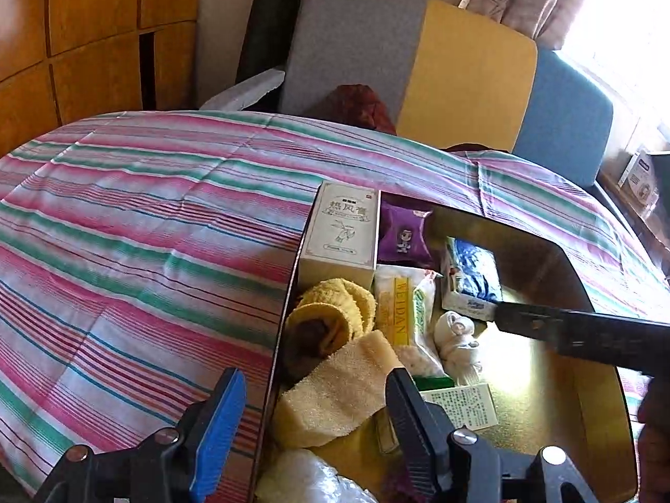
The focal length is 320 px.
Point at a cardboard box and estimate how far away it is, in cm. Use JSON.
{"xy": [343, 227], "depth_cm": 23.2}
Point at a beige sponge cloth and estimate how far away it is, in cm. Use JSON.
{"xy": [343, 391], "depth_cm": 14.8}
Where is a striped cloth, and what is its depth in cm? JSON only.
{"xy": [118, 262], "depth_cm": 25.7}
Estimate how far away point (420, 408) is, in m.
0.09
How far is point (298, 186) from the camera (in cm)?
36.2
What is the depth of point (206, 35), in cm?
97.4
